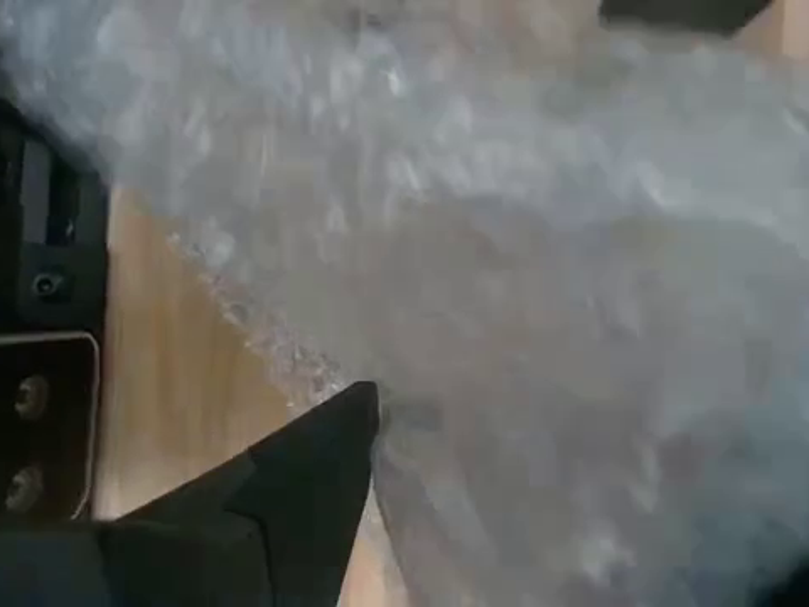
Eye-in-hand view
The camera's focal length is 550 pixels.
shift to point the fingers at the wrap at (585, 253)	Right by 1.0 inches / up by 0.7 inches
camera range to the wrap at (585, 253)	5.7 inches
